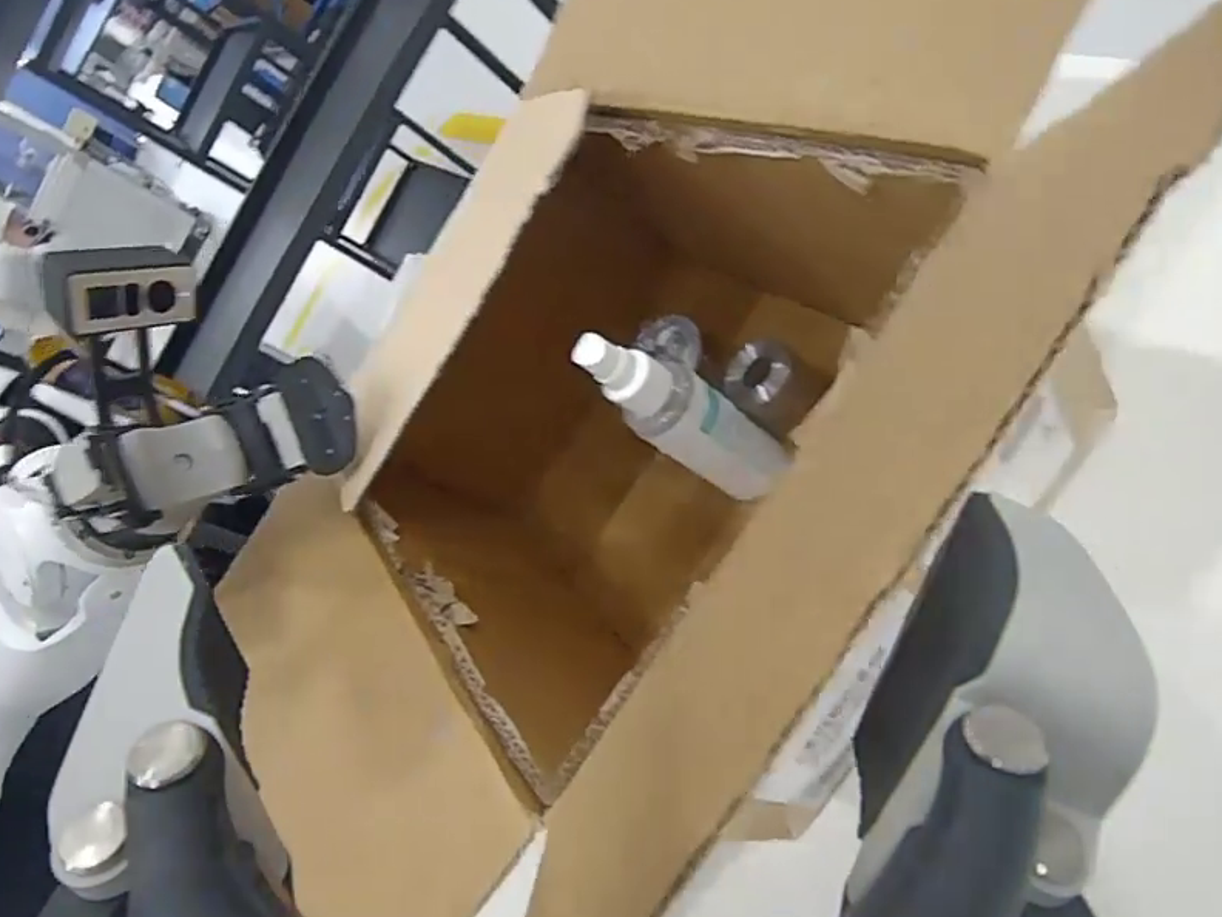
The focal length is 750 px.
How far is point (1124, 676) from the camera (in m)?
0.08
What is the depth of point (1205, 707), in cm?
24.9
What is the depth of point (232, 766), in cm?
8.1
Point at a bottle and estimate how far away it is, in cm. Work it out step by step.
Location: (665, 405)
Edge pixels: (652, 443), (699, 378)
Apparent size = √((699 − 652)² + (443 − 378)²) = 80 px
Actual size ≈ 3.8 cm
Distance from the camera = focal length × actual size / apparent size = 750 × 3.8 / 80 = 35.6 cm
